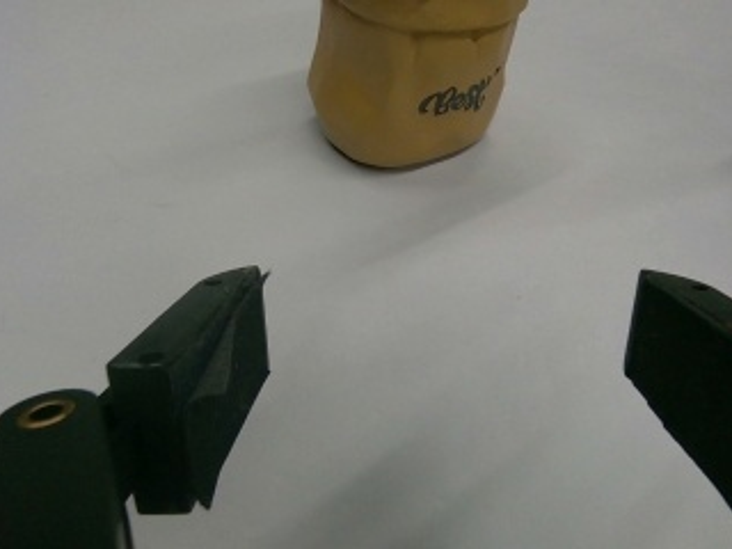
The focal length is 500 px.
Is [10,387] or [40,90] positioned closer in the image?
[10,387]

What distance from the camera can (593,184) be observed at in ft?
0.71

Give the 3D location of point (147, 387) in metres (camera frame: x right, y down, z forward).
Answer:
(-0.027, 0.014, 0.064)

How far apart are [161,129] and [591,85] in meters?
0.23

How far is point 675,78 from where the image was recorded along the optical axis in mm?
284

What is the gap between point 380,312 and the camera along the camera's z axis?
0.17 meters

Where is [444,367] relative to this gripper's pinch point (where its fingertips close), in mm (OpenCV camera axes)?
(7, 21, 40)

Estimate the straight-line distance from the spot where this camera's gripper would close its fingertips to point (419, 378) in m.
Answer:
0.04

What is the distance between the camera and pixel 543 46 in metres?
0.30

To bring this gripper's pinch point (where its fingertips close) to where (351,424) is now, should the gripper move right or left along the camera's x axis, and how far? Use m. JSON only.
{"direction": "left", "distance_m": 0.021}

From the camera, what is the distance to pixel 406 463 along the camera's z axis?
0.438 ft

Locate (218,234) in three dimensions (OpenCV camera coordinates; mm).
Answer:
(-53, -14, 183)

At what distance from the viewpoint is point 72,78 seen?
0.797ft

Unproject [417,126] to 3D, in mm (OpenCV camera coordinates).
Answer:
(20, -58, 193)

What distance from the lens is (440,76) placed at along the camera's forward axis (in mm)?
180

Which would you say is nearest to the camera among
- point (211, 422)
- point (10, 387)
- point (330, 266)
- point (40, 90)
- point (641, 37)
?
point (211, 422)

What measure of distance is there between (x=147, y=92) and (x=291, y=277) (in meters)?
0.13

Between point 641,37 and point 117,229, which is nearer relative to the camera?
point 117,229

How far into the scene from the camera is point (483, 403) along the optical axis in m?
0.15

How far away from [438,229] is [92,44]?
0.689ft

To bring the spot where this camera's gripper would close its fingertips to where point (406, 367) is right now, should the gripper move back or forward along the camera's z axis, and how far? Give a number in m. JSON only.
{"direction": "forward", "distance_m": 0.040}

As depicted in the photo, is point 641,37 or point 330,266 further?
point 641,37

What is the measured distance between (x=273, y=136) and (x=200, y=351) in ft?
0.56

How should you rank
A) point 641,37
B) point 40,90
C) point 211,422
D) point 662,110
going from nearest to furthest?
point 211,422
point 40,90
point 662,110
point 641,37

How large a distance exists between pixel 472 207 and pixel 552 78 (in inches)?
4.99

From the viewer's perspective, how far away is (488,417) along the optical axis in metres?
0.14

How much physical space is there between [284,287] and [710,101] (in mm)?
266
